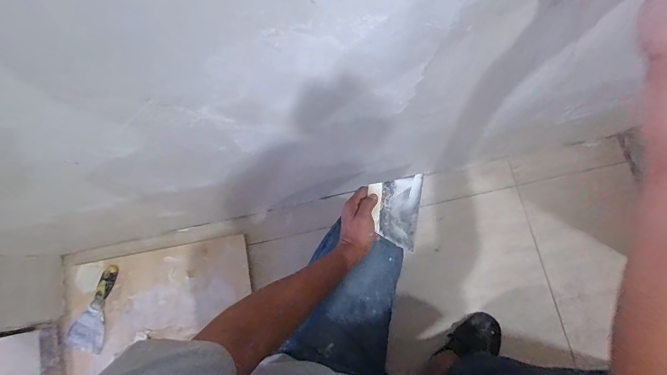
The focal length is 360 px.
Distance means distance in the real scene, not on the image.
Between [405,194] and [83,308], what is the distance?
759mm

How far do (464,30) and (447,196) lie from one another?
0.596m

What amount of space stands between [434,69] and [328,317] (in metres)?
0.414

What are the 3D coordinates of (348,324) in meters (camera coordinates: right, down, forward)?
(0.025, 0.228, 0.607)

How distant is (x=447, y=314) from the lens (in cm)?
84.4

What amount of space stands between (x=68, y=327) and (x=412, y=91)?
88.6cm

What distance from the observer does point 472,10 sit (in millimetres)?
319

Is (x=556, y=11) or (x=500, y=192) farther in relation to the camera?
(x=500, y=192)

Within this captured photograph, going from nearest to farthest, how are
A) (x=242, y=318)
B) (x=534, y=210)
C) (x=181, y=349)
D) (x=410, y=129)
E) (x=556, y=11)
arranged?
(x=556, y=11) < (x=181, y=349) < (x=242, y=318) < (x=410, y=129) < (x=534, y=210)

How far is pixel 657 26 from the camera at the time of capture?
185 mm

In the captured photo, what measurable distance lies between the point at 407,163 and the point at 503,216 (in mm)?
292

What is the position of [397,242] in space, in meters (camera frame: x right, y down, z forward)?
(0.114, 0.098, 0.651)

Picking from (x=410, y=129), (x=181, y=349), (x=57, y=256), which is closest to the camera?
(x=181, y=349)

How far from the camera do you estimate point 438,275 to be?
34.37 inches

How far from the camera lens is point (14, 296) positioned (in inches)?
25.27

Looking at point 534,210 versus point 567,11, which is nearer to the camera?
point 567,11

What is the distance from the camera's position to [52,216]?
1.889 ft

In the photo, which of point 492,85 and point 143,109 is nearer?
point 143,109

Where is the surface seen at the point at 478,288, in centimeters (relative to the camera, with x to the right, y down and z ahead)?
(33.9, 23.6, 85.6)

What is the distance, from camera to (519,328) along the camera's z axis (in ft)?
2.756

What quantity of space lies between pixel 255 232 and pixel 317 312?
33.9cm

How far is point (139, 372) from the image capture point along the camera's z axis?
339 mm

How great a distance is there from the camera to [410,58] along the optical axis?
1.221ft
